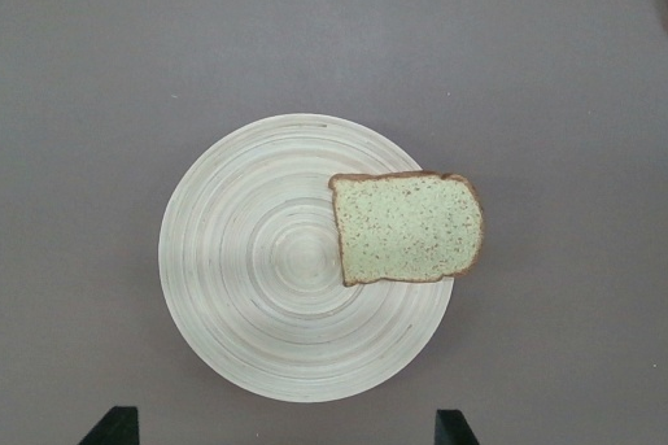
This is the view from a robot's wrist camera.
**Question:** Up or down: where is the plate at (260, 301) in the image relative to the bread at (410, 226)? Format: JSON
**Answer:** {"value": "down"}

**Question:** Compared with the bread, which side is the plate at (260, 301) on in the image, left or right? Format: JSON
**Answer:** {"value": "left"}

